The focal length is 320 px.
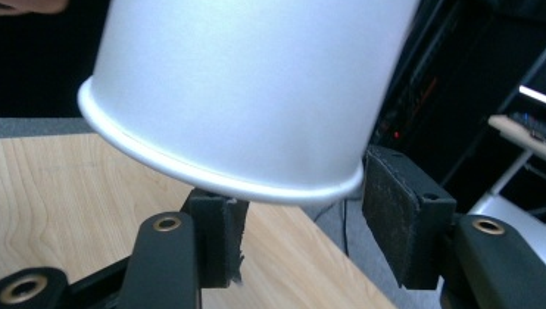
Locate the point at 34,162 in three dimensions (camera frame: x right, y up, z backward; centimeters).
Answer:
(-32.2, -1.1, -43.1)

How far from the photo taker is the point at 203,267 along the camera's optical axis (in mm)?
76

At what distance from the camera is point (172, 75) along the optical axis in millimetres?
67

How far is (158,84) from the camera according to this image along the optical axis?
0.069m

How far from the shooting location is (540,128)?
3.916 ft

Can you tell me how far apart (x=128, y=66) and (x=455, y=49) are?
2.036 m

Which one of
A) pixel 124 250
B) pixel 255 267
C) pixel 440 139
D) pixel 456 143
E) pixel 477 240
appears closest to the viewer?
pixel 477 240

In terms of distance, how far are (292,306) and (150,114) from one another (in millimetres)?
368

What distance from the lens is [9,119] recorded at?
1130 millimetres

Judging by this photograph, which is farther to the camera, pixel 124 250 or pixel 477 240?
pixel 124 250

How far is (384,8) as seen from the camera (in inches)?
2.77

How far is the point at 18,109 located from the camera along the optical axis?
1.083 meters

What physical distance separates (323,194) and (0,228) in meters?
0.404

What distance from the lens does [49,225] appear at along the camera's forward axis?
361 millimetres

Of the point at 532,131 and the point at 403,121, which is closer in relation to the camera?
the point at 532,131

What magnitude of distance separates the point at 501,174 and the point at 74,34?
1.903 meters

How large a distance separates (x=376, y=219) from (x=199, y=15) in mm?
72

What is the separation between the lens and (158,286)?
0.172 ft

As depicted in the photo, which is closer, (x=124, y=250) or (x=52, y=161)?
(x=124, y=250)

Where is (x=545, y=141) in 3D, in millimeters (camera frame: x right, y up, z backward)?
(936, 43, -1087)

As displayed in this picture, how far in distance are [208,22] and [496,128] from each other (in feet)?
4.491

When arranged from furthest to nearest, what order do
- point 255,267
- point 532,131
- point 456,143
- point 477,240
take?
point 456,143 → point 532,131 → point 255,267 → point 477,240

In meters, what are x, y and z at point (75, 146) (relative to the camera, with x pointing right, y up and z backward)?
(-0.300, 0.012, -0.486)
